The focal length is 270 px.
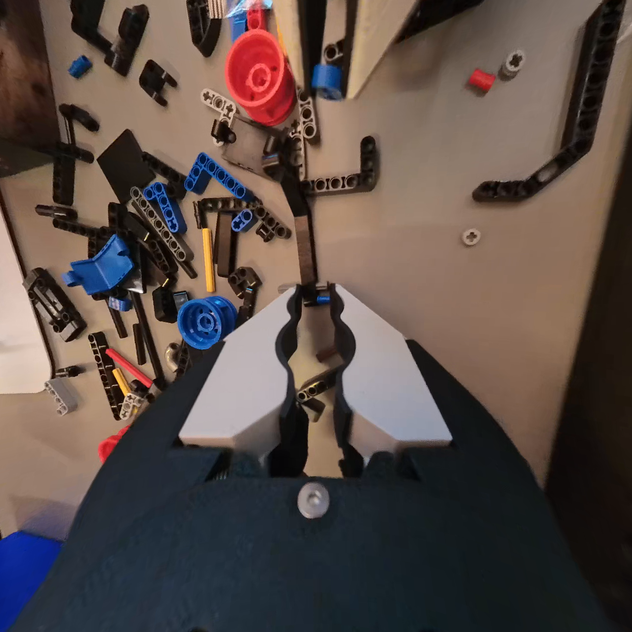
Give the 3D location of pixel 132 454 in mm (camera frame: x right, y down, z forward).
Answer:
(-42, 31, 60)

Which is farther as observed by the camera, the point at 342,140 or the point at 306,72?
the point at 342,140

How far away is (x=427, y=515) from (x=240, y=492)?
0.034 meters

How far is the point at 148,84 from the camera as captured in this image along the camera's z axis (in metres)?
0.149

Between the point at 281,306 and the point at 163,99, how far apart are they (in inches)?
5.80

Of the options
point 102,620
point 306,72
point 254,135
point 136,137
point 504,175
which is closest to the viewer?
point 102,620

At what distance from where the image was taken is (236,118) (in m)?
0.145

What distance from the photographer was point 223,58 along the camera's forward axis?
14.4 cm

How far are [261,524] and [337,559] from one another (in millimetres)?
14

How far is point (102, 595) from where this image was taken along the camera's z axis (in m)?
0.039

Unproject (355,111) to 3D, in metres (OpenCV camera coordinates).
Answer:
(0.020, -0.103, 0.133)

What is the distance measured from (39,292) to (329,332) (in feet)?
0.733

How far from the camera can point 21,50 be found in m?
0.158

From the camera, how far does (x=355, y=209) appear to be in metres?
0.142

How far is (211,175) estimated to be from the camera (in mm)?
149

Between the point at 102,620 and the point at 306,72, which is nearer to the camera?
the point at 102,620

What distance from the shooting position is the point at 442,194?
13.1 centimetres

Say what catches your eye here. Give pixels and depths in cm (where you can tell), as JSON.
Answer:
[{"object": "red wheel hub", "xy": [260, 77], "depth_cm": 13.2}, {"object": "long bent black beam", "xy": [581, 119], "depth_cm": 10.7}, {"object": "blue pin", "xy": [325, 299]}]
